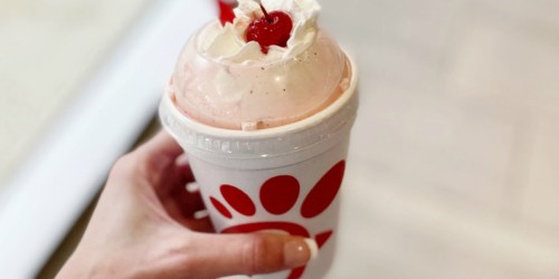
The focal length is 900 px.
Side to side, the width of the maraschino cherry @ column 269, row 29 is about 21 millimeters.
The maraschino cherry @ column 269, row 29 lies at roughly 421 millimeters from the camera.
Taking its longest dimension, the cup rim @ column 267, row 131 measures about 82 millimeters.
